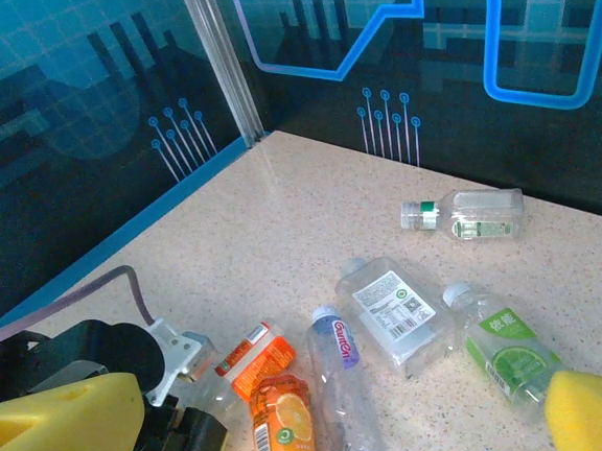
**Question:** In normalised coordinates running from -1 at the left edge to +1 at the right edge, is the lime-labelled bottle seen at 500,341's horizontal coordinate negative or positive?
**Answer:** positive

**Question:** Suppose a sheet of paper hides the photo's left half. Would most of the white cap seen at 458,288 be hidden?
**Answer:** no

